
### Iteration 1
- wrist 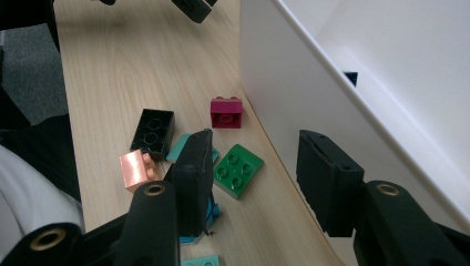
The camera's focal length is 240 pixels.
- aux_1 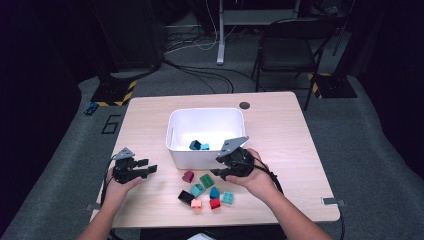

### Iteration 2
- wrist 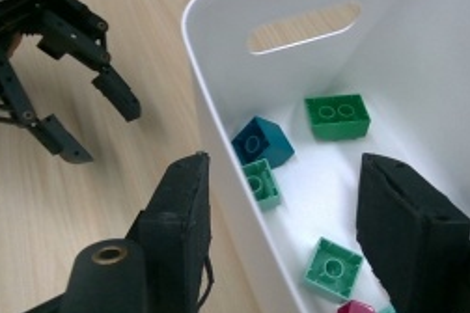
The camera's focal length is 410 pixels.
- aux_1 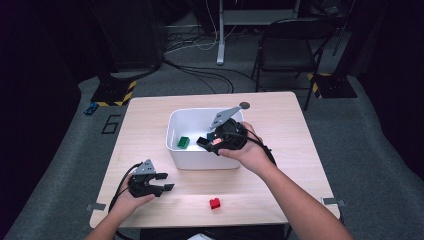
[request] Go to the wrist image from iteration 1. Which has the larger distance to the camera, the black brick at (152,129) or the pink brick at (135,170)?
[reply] black brick
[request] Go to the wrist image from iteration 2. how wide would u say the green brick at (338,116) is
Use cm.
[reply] 4.6
